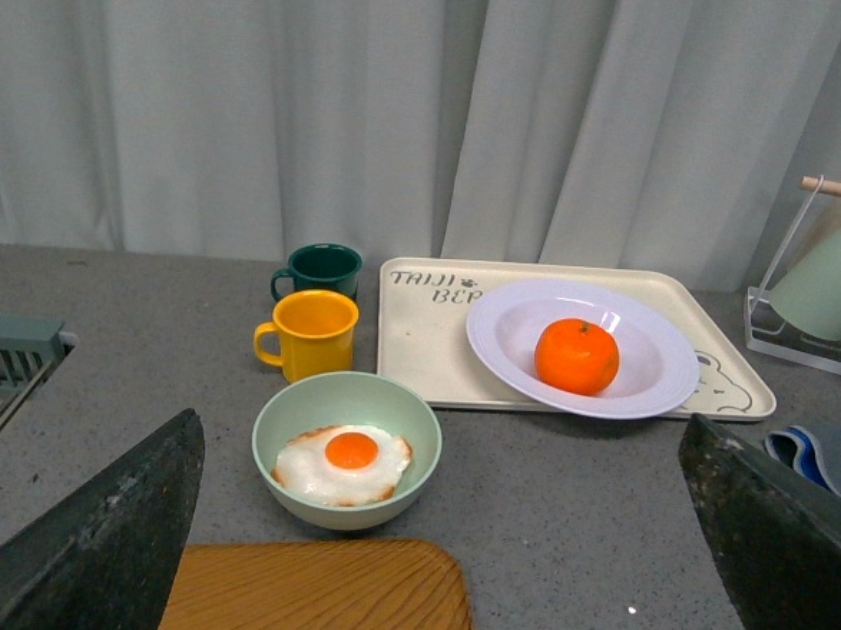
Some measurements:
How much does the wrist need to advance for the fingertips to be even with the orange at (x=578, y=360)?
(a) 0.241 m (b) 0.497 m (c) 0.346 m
c
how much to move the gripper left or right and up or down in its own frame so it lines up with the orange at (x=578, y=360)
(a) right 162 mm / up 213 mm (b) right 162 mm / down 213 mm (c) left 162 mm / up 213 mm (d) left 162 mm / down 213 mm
b
